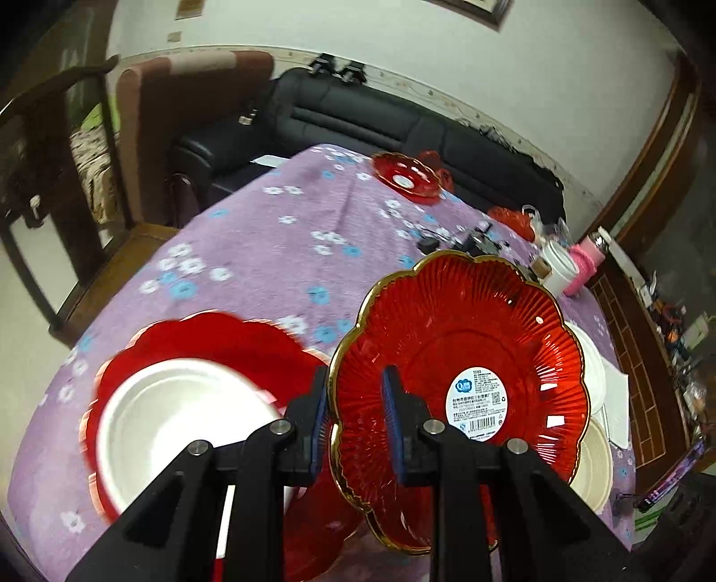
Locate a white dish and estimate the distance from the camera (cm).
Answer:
(179,411), 15.7 cm

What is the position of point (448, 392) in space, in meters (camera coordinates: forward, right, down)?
(0.137, 0.049, 0.049)

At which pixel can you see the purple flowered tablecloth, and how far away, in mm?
[250, 251], 294 mm

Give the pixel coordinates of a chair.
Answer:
(147, 125)

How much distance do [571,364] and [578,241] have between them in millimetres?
1803

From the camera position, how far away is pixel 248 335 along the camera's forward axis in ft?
0.639

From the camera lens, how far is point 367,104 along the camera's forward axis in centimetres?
112.3

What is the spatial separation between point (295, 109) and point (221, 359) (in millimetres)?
1453

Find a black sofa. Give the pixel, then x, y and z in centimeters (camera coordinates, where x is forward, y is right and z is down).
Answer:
[380,121], at (115.4, 11.5, -89.5)

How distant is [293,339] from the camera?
201 millimetres

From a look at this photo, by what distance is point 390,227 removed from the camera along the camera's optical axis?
1.401ft

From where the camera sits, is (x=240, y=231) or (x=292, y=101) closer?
(x=240, y=231)

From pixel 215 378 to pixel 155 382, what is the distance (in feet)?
0.153

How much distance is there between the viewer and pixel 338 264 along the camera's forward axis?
1.090 ft

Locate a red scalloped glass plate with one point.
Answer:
(469, 340)

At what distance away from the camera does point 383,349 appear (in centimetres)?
12.9

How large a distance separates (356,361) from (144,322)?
210mm

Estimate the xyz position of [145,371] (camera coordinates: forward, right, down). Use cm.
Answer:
(14.1, -14.4, 4.7)

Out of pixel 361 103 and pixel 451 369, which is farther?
pixel 361 103

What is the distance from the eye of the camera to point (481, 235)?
15.69 inches

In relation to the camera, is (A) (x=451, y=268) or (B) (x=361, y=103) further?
(B) (x=361, y=103)

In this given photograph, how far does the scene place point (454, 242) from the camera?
440 millimetres
